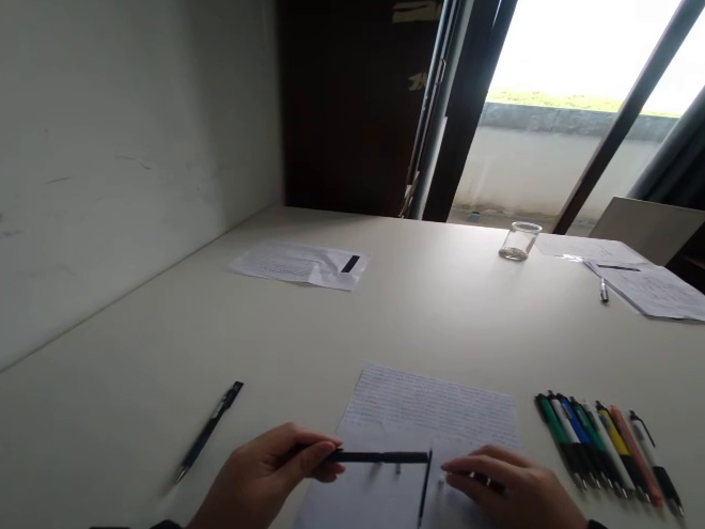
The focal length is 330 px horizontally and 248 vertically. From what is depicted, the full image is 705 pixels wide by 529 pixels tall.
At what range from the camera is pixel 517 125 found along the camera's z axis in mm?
1824

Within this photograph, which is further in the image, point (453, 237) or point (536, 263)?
point (453, 237)

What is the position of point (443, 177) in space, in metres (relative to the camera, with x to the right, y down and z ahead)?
(0.545, -0.690, 1.975)

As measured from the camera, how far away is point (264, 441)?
0.293 metres

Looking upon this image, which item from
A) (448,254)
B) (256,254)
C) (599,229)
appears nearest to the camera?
(256,254)

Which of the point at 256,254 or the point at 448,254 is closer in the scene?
the point at 256,254

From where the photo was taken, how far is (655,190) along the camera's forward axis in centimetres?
165.5

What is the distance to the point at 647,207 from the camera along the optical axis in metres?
1.702

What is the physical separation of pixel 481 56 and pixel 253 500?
207.4cm

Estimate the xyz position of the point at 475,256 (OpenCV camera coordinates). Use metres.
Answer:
(0.337, -0.030, 0.895)

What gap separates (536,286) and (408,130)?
713 mm

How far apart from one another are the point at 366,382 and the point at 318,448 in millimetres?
168

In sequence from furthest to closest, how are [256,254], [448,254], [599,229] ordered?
1. [599,229]
2. [448,254]
3. [256,254]

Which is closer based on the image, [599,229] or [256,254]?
[256,254]

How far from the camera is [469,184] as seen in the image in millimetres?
2899

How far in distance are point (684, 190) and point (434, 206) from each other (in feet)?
4.131

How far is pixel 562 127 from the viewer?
5.788 ft

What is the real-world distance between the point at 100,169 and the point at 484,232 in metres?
0.900

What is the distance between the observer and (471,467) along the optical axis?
31.3 centimetres

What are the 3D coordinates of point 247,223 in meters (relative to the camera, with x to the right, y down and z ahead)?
(-0.315, -0.164, 1.035)

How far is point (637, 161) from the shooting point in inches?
73.51

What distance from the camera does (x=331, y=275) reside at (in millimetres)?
726

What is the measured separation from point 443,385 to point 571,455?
0.548 ft
